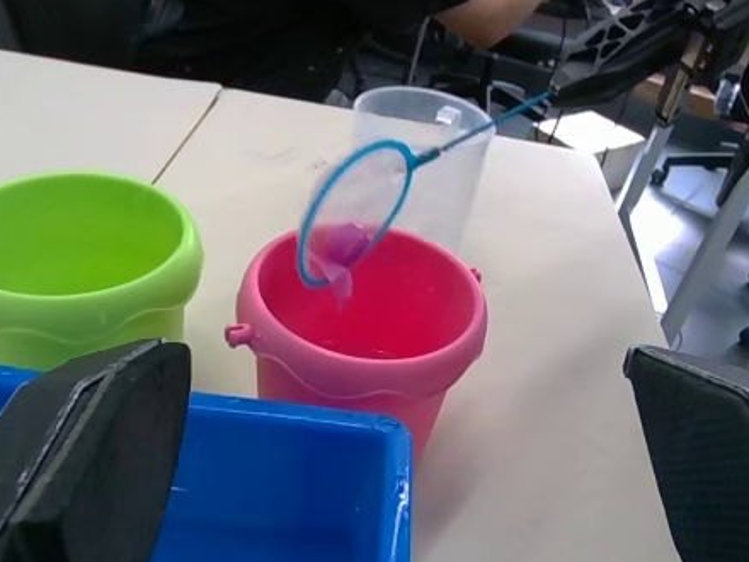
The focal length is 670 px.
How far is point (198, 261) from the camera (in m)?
0.325
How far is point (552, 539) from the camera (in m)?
0.326
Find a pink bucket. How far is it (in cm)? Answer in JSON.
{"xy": [390, 339], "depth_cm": 36.8}
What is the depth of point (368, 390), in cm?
28.1
